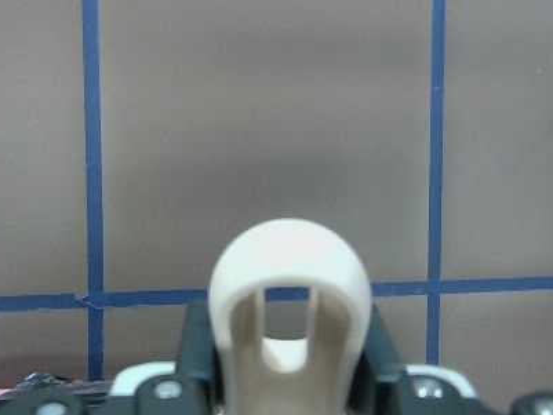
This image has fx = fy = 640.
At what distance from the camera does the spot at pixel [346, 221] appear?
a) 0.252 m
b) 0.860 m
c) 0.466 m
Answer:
c) 0.466 m
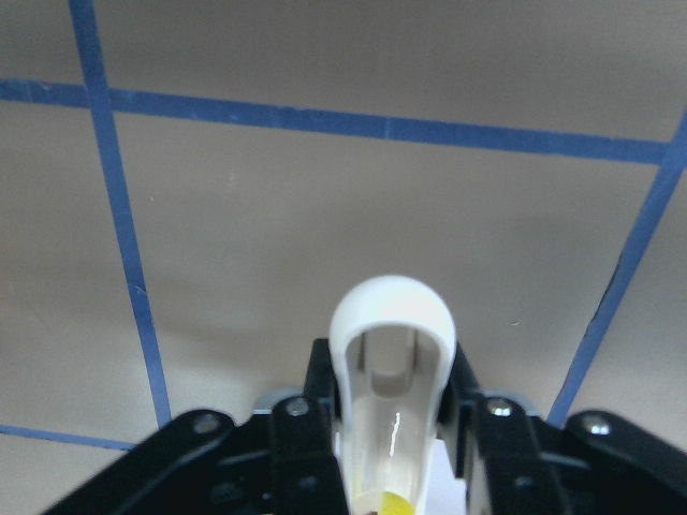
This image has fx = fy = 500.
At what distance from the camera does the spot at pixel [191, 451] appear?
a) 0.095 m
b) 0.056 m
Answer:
a) 0.095 m
